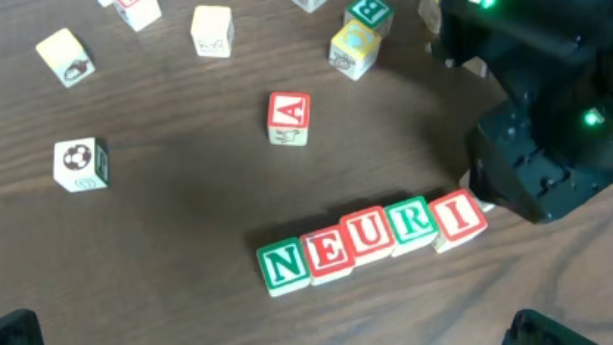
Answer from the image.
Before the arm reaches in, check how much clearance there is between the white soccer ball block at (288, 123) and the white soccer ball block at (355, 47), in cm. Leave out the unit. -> 5
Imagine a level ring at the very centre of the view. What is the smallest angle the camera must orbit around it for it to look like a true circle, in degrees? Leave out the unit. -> 23
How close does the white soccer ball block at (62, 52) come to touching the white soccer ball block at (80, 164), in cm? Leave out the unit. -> 7
